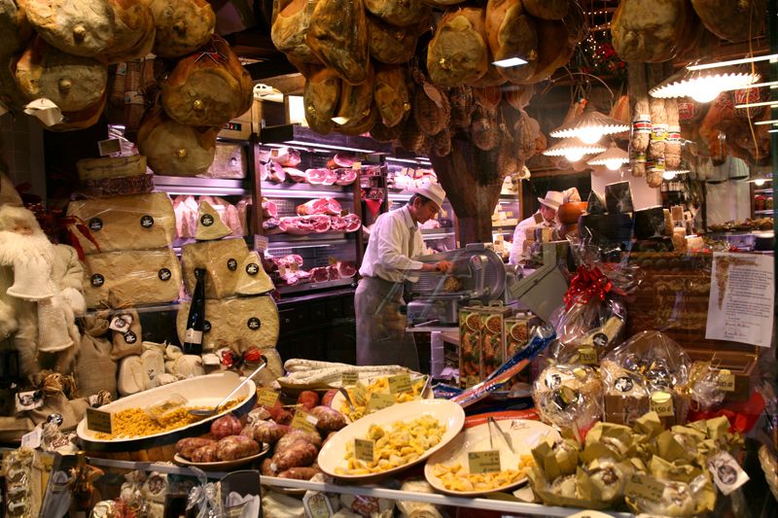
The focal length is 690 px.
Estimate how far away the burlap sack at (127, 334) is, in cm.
302.5
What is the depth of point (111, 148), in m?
3.350
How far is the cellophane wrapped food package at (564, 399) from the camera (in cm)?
194.7
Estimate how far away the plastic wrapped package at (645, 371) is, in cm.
193.6
